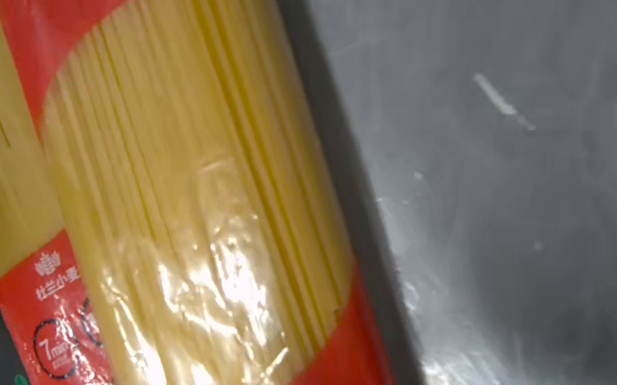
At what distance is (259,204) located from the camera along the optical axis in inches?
4.71

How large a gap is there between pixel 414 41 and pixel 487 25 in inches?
0.69

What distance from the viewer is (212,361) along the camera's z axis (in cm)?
12.0

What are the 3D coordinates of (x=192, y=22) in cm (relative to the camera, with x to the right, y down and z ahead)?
(-3.0, -4.0, 12.4)

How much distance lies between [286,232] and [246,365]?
0.03 m

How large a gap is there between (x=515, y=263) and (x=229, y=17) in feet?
0.31

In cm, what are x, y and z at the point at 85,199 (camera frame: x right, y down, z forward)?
(-6.5, 0.2, 13.1)

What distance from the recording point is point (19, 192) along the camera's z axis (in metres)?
0.16

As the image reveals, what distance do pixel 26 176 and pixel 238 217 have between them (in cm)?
9.6

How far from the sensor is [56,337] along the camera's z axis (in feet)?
0.52

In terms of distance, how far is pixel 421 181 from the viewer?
0.13 meters

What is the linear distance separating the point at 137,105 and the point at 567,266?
0.12m

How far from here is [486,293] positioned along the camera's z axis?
0.416ft

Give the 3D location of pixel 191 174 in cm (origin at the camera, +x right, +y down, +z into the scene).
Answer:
(-3.1, -0.4, 12.3)

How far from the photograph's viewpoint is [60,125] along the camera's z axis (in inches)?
5.25

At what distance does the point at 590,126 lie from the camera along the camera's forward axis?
116 mm

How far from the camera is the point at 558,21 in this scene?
118mm
